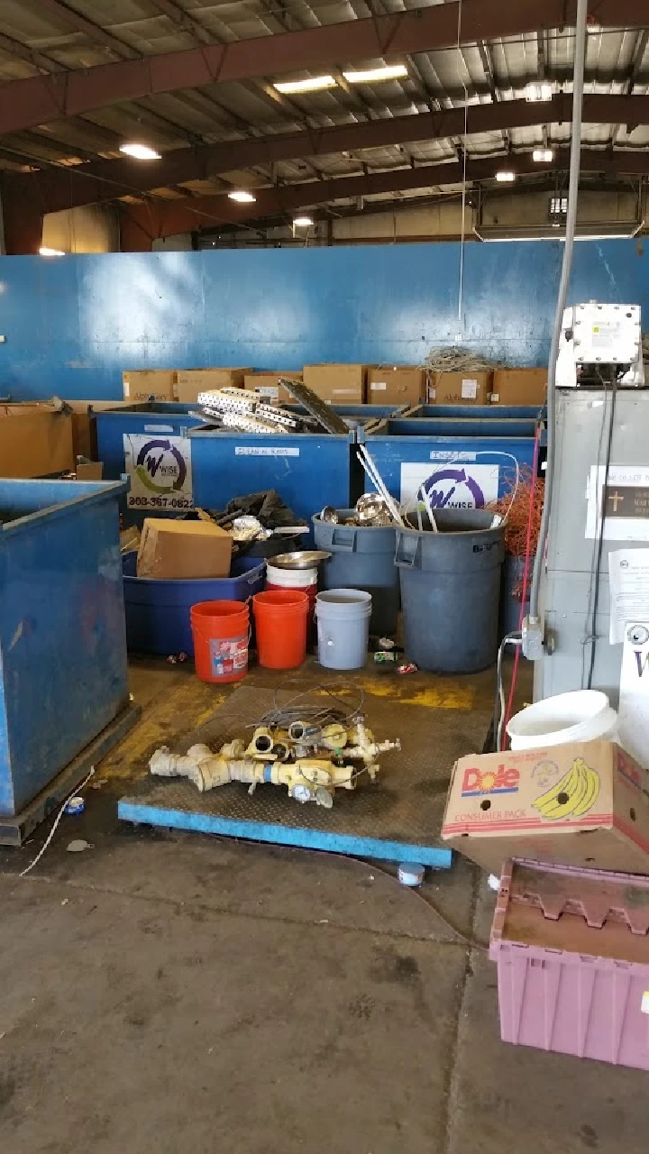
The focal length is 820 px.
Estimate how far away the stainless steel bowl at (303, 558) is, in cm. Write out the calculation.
Edges: (267, 562), (331, 556)
Real size ~ 31.3 cm
Apparent size = sqrt((331 - 267)**2 + (562 - 556)**2) = 64 px
Depth = focal length * real size / apparent size = 820 * 31.3 / 64 = 401.0 cm
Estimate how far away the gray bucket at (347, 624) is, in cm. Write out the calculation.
Edges: (343, 588), (343, 671)
Real size ~ 37.8 cm
Apparent size = 671 - 588 = 83 px
Depth = focal length * real size / apparent size = 820 * 37.8 / 83 = 373.4 cm
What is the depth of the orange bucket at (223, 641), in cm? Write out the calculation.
Edges: (221, 600), (221, 683)
Real size ~ 36.6 cm
Apparent size = 683 - 600 = 83 px
Depth = focal length * real size / apparent size = 820 * 36.6 / 83 = 361.6 cm
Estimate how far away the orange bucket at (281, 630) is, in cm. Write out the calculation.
Edges: (280, 589), (280, 670)
Real size ~ 37.1 cm
Apparent size = 670 - 589 = 81 px
Depth = focal length * real size / apparent size = 820 * 37.1 / 81 = 375.6 cm
